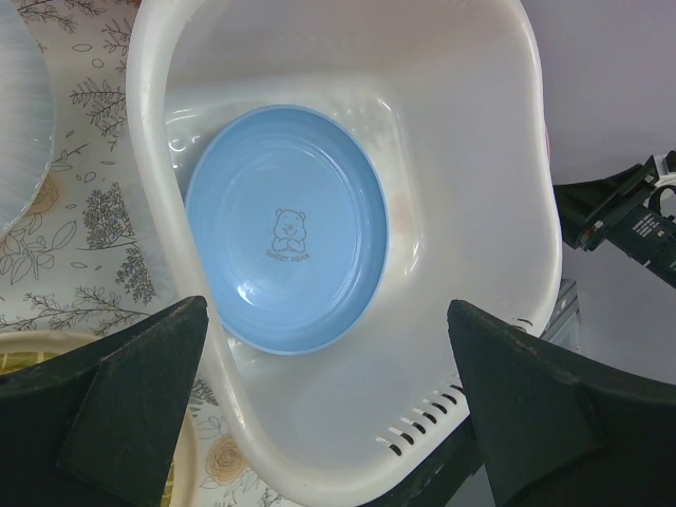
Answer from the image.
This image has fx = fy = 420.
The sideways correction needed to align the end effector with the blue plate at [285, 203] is 3.7 centimeters left.
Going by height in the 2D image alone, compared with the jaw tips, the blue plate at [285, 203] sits higher.
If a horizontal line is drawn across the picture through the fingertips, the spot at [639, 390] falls below it.
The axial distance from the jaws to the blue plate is 17.5 centimeters.
